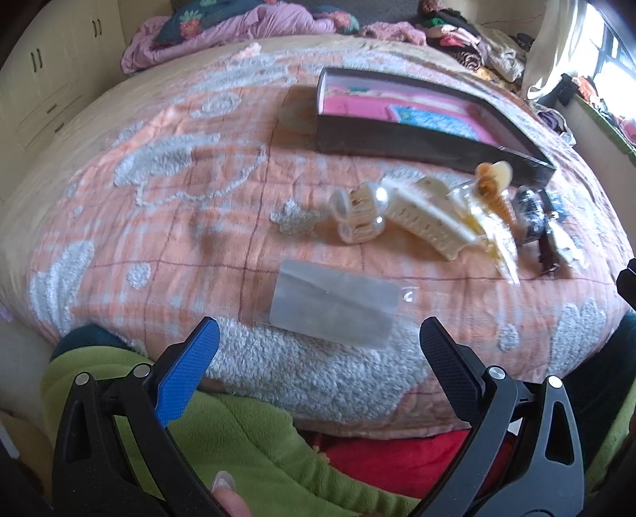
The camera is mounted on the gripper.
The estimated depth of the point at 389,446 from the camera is 0.198 meters.
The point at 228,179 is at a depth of 0.195 meters.
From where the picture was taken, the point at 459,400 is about 0.064 meters away.
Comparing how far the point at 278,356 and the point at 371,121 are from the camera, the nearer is the point at 278,356.
